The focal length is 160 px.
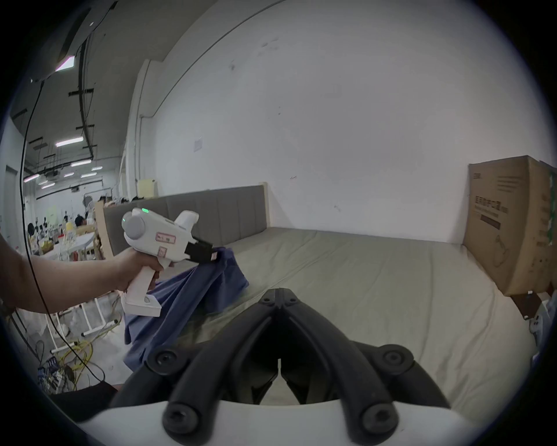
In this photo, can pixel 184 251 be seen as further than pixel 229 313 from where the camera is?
No

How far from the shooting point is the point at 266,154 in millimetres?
1330

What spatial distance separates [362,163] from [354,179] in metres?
0.122

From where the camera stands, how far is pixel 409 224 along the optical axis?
2.706 feet

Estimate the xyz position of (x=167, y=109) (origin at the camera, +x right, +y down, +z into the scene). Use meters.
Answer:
(-2.353, -2.415, 2.415)

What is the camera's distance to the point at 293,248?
88.6 cm

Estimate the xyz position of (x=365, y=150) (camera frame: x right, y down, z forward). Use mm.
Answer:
(560, -464, 892)

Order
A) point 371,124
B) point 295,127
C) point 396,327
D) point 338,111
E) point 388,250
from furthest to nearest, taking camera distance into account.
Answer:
1. point 295,127
2. point 338,111
3. point 371,124
4. point 388,250
5. point 396,327

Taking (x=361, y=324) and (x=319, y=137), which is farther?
(x=319, y=137)

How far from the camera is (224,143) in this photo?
1.586 meters

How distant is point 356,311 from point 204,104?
2.515 meters

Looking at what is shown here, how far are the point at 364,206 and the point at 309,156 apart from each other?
0.524 meters

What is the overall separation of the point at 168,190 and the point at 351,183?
3203 millimetres

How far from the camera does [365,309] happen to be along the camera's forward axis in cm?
37.8

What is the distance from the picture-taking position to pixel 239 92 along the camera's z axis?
1.333 meters

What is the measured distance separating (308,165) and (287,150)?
0.225 m

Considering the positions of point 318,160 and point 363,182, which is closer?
point 363,182

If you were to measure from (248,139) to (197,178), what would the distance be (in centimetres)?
103.8

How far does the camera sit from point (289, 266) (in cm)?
68.6

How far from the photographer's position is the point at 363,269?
58.7 centimetres

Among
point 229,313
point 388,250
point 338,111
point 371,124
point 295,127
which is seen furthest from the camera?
point 295,127

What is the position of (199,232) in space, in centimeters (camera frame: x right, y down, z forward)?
(-45.7, 5.4, 88.4)

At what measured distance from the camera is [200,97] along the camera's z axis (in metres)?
1.697
